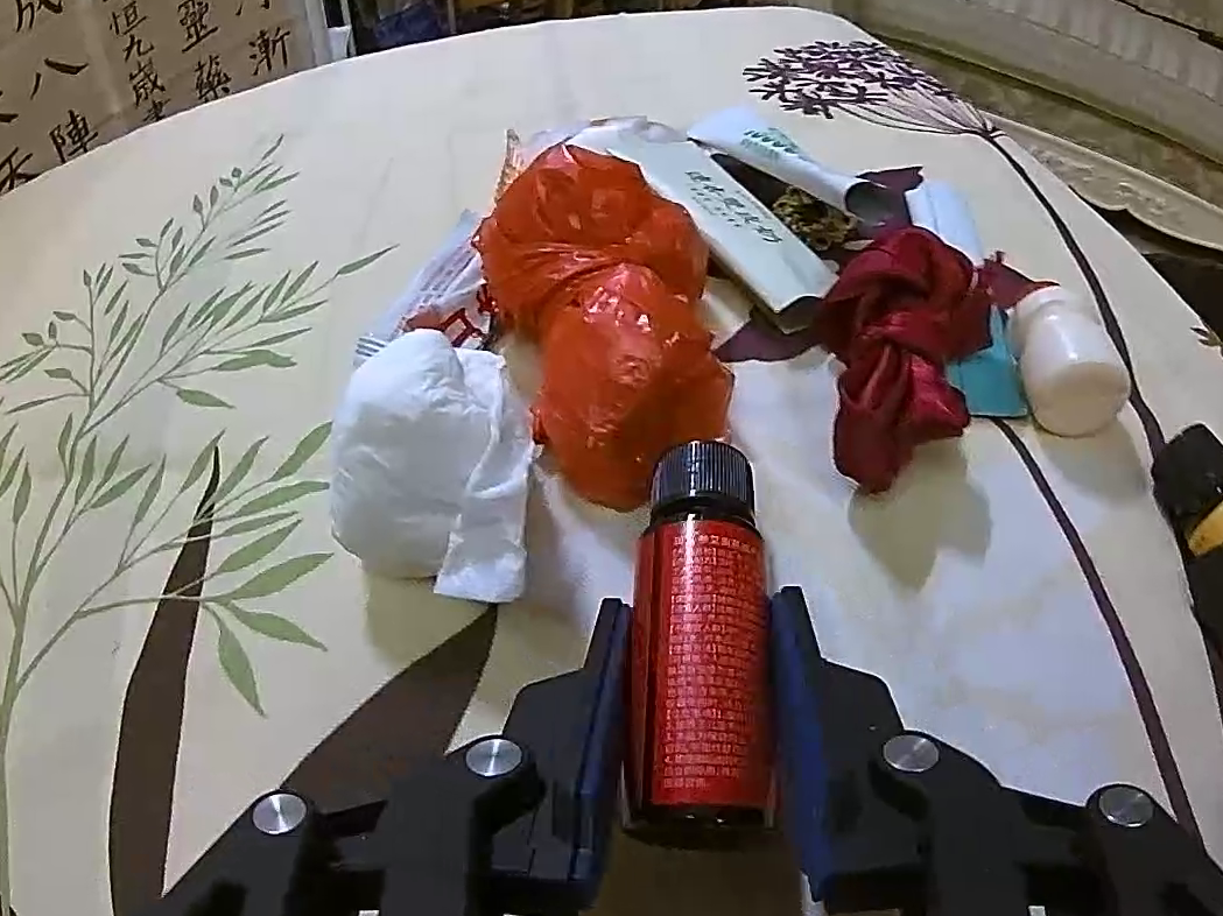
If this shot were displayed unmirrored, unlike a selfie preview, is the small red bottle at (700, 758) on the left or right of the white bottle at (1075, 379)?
left

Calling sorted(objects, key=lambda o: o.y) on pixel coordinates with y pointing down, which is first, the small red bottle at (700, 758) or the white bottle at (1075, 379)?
the white bottle

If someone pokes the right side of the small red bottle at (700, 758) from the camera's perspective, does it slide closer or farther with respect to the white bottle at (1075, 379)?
farther

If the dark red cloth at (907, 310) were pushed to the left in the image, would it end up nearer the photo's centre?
yes

